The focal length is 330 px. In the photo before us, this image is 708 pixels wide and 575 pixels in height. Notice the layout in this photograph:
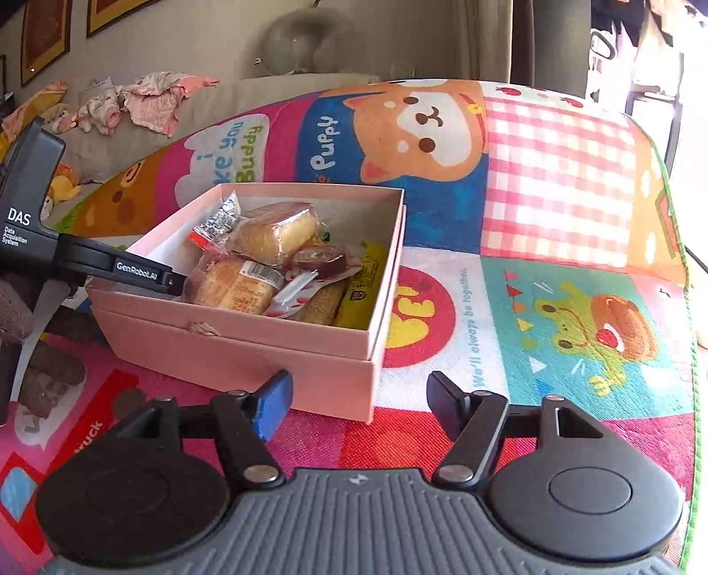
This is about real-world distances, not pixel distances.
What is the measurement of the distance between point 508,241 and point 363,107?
0.214m

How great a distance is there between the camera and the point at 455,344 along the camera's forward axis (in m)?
0.229

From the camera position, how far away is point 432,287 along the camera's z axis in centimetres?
28.2

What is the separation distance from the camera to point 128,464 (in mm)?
50

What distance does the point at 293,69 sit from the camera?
89.1cm

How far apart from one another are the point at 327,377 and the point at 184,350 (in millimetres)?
87

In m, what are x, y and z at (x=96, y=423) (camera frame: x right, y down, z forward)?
(-0.175, 0.084, 0.156)

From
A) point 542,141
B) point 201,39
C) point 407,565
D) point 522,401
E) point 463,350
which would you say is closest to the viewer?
point 407,565

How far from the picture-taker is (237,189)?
313mm

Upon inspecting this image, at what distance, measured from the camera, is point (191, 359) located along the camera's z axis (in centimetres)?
17.4

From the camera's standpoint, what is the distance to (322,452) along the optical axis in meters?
0.163

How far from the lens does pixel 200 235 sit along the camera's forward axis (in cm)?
24.7

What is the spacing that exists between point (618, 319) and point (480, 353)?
16.0cm

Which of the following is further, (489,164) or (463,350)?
(489,164)

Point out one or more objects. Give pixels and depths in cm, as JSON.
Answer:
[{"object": "silver-ended packet", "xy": [217, 223], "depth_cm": 26.0}, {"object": "yellow packet", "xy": [364, 283], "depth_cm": 24.6}, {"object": "dark round sweet", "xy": [320, 261], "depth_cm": 23.8}]

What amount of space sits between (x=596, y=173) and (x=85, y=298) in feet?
1.879

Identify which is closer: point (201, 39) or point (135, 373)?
point (135, 373)

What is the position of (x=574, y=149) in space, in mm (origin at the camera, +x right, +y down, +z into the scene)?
(238, -163, 281)
